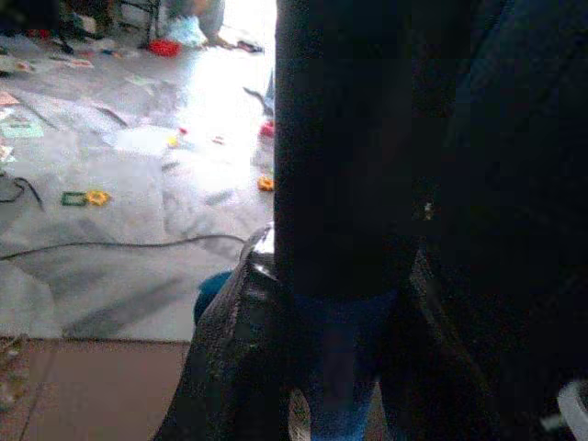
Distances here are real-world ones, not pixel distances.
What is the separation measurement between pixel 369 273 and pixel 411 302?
0.39 inches

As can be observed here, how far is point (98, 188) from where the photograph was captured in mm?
1341

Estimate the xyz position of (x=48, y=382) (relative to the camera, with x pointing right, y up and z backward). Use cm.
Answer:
(-52.4, -35.7, -80.4)

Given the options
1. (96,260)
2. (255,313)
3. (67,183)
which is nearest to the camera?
(255,313)

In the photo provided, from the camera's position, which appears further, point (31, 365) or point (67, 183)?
point (67, 183)

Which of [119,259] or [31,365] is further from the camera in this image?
[119,259]

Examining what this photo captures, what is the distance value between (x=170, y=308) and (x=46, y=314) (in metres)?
0.288

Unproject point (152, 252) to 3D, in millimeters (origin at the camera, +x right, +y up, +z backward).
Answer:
(-442, -114, -1171)

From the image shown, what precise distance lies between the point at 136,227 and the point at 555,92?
116.5 cm

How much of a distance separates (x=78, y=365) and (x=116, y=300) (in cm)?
18.7

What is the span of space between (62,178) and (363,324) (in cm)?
152.0

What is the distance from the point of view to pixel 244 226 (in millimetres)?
1410

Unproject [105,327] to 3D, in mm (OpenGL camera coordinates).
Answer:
(-466, -277, -928)

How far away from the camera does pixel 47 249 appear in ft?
3.494

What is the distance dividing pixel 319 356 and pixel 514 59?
720 mm

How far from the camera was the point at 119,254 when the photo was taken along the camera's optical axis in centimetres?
112.7

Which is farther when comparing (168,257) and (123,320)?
(168,257)

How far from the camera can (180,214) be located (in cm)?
135.8

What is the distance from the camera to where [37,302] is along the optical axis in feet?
3.057

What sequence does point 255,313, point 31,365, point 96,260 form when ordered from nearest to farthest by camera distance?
point 255,313 → point 31,365 → point 96,260

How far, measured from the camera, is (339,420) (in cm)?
8.1

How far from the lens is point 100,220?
3.996 feet

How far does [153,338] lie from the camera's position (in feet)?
3.084
